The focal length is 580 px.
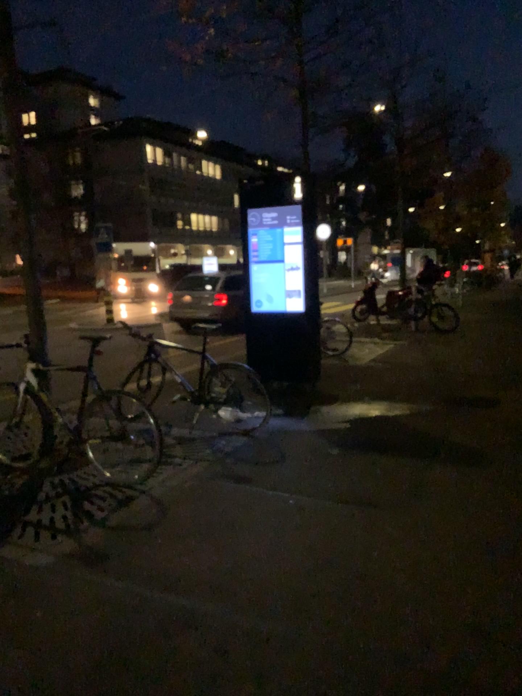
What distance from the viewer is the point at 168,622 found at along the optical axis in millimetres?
2455

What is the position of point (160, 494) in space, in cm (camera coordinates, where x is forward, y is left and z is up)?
(383, 65, -101)

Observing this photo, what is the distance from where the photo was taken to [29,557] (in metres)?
3.01

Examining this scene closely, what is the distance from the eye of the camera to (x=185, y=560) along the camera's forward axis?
2971mm

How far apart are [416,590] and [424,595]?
0.17 feet

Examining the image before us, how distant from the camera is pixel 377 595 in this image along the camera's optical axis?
2.64 metres

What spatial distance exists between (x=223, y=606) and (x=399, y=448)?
8.19 ft

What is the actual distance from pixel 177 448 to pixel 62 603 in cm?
224

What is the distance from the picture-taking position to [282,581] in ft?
9.04

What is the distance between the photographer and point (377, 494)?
12.4 ft

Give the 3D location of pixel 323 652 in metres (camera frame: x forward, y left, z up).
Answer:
(2.26, -0.25, -1.21)

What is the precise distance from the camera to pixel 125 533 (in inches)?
129

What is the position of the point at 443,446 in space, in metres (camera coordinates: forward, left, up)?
(4.73, -1.49, -0.86)

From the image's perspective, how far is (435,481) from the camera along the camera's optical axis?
3.99 meters

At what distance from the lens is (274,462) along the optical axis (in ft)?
14.5

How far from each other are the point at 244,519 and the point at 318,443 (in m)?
1.54
